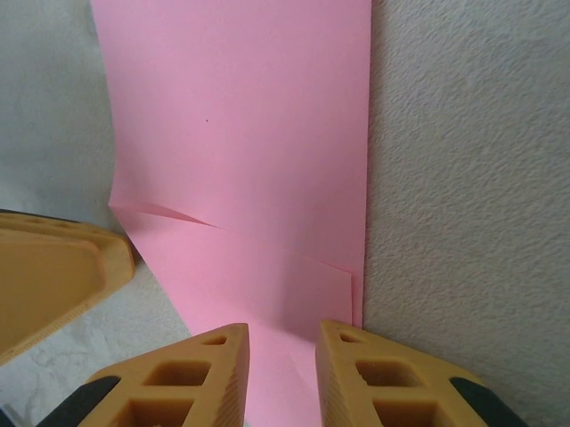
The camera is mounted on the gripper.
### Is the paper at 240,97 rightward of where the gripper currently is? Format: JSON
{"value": false}

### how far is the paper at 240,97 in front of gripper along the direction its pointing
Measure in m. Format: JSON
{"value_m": 0.026}

